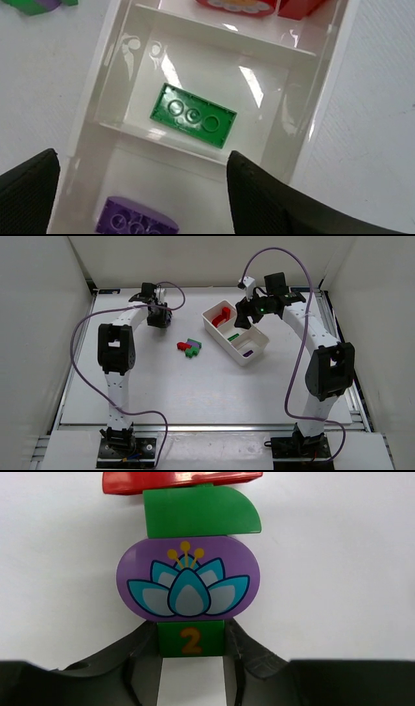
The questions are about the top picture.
Along the gripper's pointing direction, the containers at 124,19 lies ahead of the fingertips by 12 centimetres.
